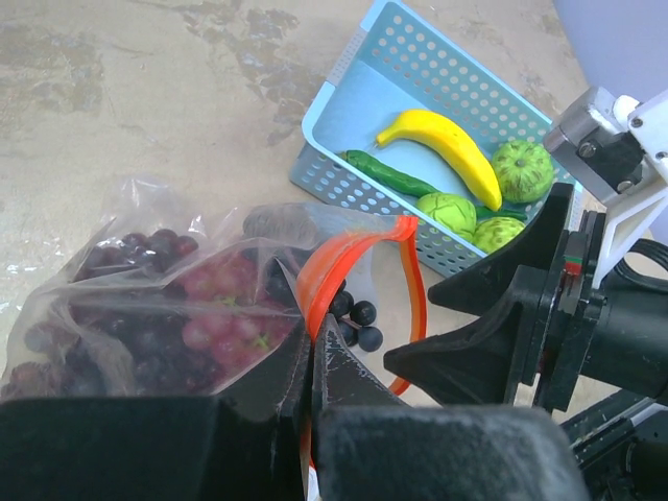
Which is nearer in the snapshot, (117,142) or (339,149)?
(117,142)

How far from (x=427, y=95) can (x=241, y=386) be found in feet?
1.518

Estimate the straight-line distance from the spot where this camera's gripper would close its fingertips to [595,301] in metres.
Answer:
0.114

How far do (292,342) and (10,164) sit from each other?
32.3 centimetres

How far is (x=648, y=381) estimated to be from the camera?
0.176m

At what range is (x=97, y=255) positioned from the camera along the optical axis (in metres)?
0.306

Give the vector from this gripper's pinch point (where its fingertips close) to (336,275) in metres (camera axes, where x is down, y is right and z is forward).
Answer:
(-0.019, 0.007, -0.027)

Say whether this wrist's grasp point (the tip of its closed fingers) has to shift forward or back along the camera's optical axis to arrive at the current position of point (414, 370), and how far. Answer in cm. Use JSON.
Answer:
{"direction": "forward", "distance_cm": 7.7}

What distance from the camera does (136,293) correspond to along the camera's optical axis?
0.918 feet

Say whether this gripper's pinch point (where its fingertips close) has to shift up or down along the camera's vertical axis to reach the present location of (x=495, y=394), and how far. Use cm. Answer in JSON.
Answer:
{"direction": "down", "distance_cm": 4.3}

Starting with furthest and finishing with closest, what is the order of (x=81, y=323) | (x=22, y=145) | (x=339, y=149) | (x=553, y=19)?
(x=553, y=19), (x=339, y=149), (x=22, y=145), (x=81, y=323)

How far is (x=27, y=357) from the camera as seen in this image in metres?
0.273

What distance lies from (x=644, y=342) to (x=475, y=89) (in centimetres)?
35.3

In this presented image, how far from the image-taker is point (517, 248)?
0.815ft

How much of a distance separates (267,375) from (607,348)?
0.163 meters

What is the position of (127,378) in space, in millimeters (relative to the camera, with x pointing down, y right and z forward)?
(79, -134, 255)

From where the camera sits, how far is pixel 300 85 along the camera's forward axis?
1.431 ft

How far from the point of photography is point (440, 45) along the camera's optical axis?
1.381 feet

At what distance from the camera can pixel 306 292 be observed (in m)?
0.127

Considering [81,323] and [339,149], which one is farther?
[339,149]

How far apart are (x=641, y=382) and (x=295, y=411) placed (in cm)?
18.0

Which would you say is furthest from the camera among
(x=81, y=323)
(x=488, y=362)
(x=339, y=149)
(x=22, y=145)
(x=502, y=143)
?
(x=502, y=143)

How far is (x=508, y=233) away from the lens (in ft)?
1.288

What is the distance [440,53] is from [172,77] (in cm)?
27.4

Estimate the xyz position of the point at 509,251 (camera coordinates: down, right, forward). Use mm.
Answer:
(-2, 106, 252)

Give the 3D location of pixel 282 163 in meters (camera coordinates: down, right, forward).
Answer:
(-0.090, -0.056, 0.402)

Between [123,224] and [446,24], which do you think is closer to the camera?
[123,224]
